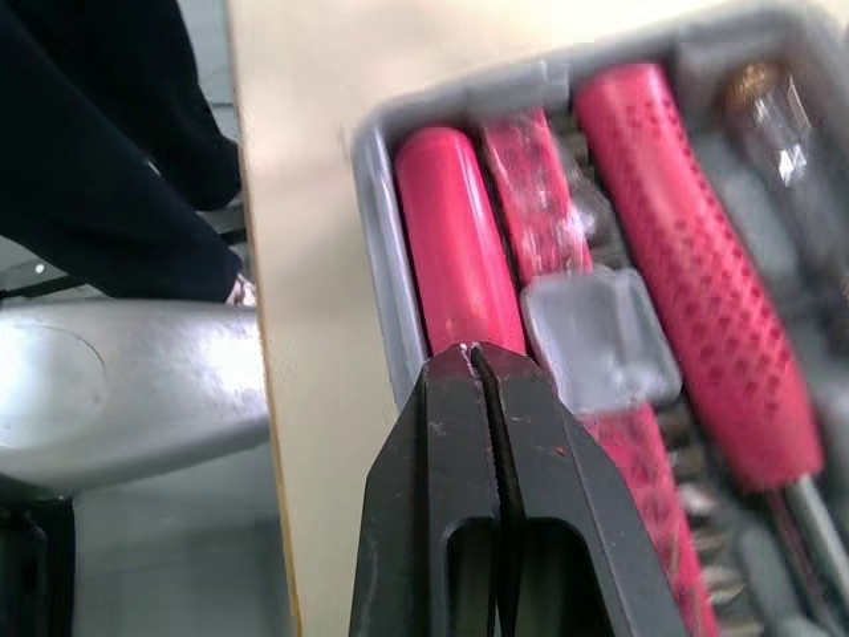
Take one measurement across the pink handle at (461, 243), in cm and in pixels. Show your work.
Physical size ≈ 2.2 cm
Endpoints: (410, 253), (500, 236)
Size in the image = √((500 − 410)² + (253 − 236)²) = 92 px
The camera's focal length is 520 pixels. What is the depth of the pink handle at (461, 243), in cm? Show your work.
Depth = focal length × physical size ÷ size in the image = 520 × 2.2 ÷ 92 = 12.4 cm
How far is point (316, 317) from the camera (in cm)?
14.7
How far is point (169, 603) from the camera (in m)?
0.768
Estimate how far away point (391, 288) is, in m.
0.124
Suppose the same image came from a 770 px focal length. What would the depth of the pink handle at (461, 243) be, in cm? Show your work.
Depth = focal length × physical size ÷ size in the image = 770 × 2.2 ÷ 92 = 18.4 cm
